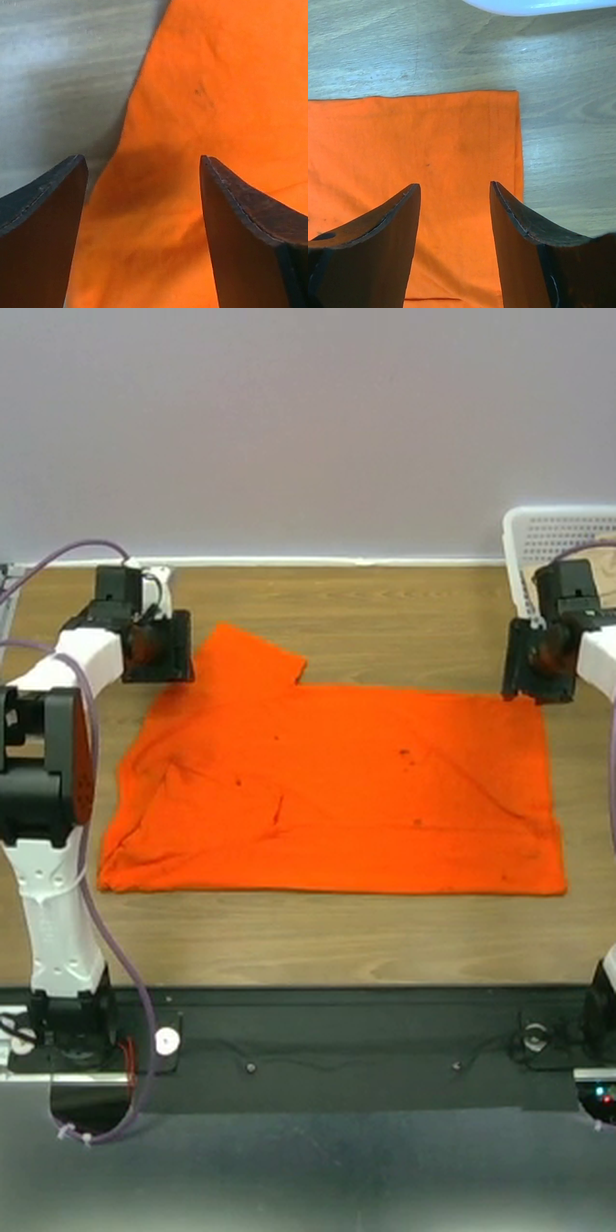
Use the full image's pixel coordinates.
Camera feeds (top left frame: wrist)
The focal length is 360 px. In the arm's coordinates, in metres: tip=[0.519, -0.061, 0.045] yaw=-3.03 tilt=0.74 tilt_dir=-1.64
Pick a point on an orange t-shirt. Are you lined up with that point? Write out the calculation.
Orange t-shirt: at (300, 63)
Going straight down, the gripper lands at: (136, 150)
Offset right in the image ≈ 0.082 m
Offset up in the image ≈ 0.040 m
Image right, in the arm's axes = (cos(yaw), sin(yaw)) = (cos(-3.03), sin(-3.03)) = (-0.994, -0.111)
Image up, in the arm's axes = (-sin(yaw), cos(yaw)) = (0.111, -0.994)
Move = offset right · image right + offset up · image up = 0.082 · (-0.994, -0.111) + 0.040 · (0.111, -0.994) = (-0.077, -0.049) m
Target = tip + move = (0.519, -0.061) + (-0.077, -0.049) = (0.442, -0.110) m
Distance to move = √((-0.077)² + (-0.049)²) = 0.091 m
Lined up (within 0.02 m)? 0.091 ≥ 0.02, so no
